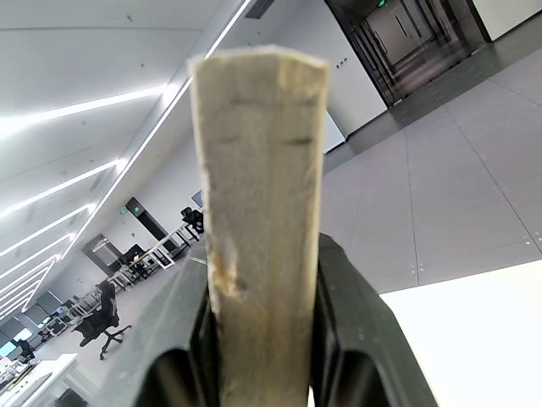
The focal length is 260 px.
camera to the spot at pixel (292, 136) distance pls
Report lengths in inches. -> 2.1 in
camera to the spot at pixel (275, 393) distance pls
Report lengths in inches. -> 2.4 in
camera to the spot at pixel (39, 383) distance pls
Report lengths in inches. -> 49.6 in
camera to the spot at pixel (326, 274) distance pls
Report lengths in inches. -> 2.4 in
camera to the spot at pixel (302, 370) distance pls
Report lengths in inches. -> 2.4 in
camera to the spot at pixel (518, 247) distance pls
Report lengths in inches. -> 37.9 in
How far does the camera sit from the spot at pixel (334, 270), in inches? -> 2.4 in
Checking: how far is the spot at pixel (302, 370) from the spot at pixel (518, 247), in inches? -> 51.2 in
